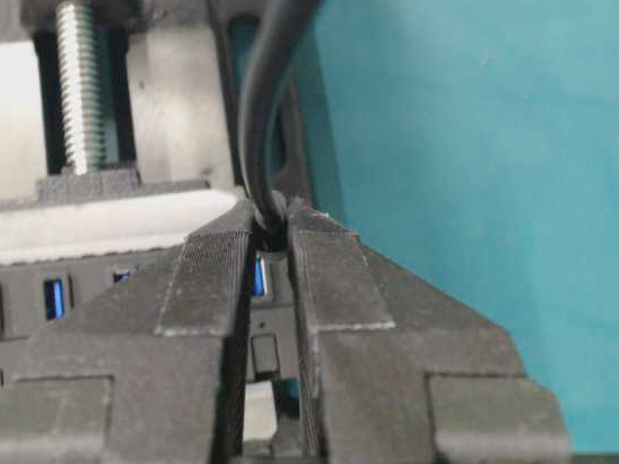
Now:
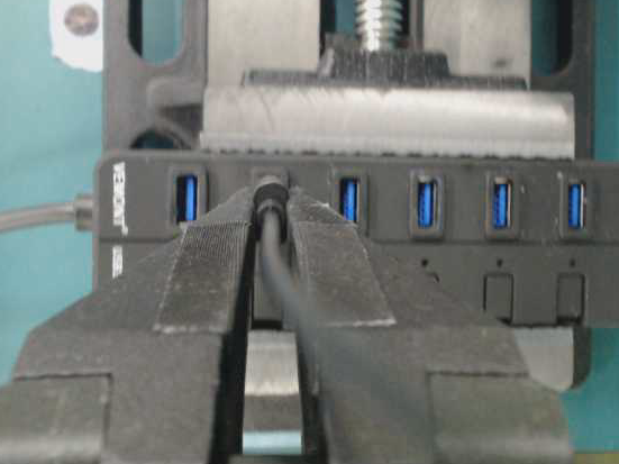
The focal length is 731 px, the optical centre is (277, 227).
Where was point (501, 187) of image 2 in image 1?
hidden
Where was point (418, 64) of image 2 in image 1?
[114, 180]
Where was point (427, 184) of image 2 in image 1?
[122, 276]
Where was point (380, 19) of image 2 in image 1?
[84, 149]
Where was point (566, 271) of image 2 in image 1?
[258, 332]
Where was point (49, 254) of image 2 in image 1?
out of view
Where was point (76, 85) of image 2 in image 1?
out of view
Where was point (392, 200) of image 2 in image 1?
[93, 293]
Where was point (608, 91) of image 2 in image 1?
[336, 184]
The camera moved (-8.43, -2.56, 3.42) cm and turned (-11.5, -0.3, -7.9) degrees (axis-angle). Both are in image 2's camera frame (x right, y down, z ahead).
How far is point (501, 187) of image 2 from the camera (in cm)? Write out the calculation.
Match in image 1: hidden, so can't triangulate
Depth by eye ~ 19.3 cm
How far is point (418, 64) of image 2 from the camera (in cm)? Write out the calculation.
Match in image 1: (114, 180)
Lens distortion: small
Corrected for the turn = (114, 180) rotated by (11.5, 0.3, 7.9) degrees = (131, 6)
Disparity in x = 131 - 418 = -287 px
Pixels from centre = 131 - 277 = -146 px
Depth = (focal length * move right - pixels from centre * move ahead) / disparity = (731 * (-8.43) - (-146) * 3.42) / (-287) = (-6162.33 - (-499.32)) / (-287) = -5663.01 / (-287) = 19.7 cm
